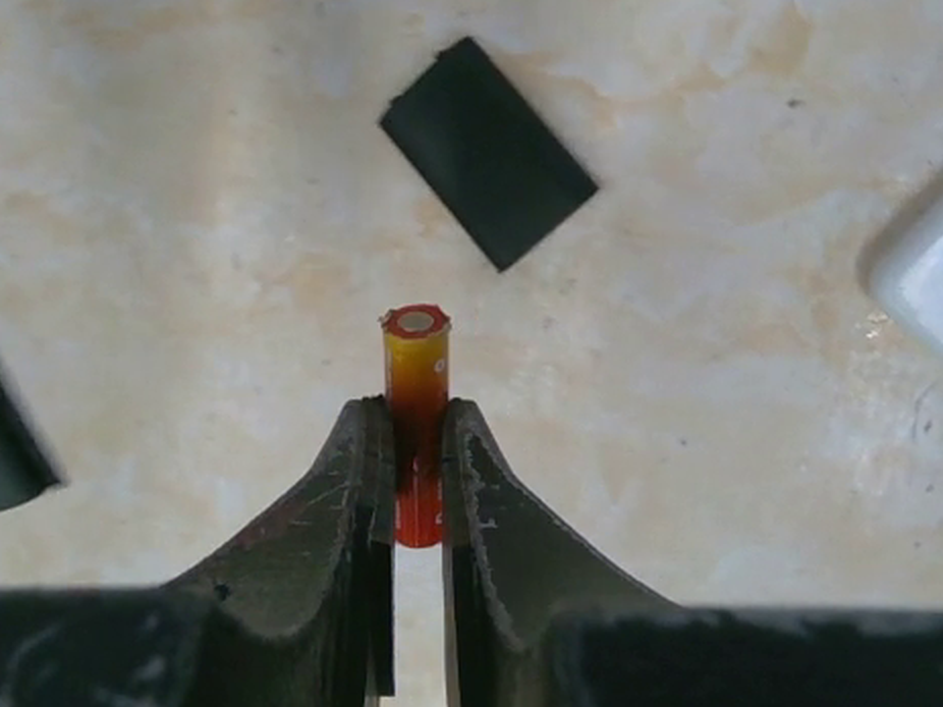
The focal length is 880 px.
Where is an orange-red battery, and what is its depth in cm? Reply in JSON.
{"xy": [414, 327], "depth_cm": 14.0}
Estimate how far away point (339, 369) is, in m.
0.30
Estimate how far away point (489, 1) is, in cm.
26.3
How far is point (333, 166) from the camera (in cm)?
28.6
